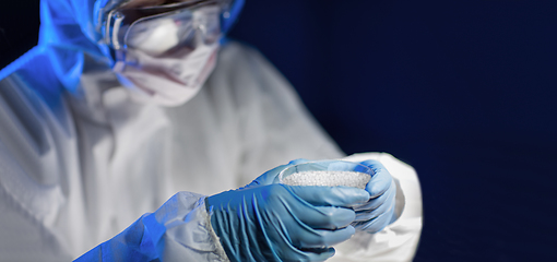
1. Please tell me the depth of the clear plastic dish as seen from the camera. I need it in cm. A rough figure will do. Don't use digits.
Forty-six centimetres.
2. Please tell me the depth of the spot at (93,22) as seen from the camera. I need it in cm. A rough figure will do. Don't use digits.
Fifty-four centimetres.
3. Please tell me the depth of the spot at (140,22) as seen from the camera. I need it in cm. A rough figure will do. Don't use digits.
Fifty-six centimetres.
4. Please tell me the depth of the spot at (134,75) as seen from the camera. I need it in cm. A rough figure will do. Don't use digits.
Sixty centimetres.
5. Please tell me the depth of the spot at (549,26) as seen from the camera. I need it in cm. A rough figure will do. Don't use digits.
Sixty-six centimetres.
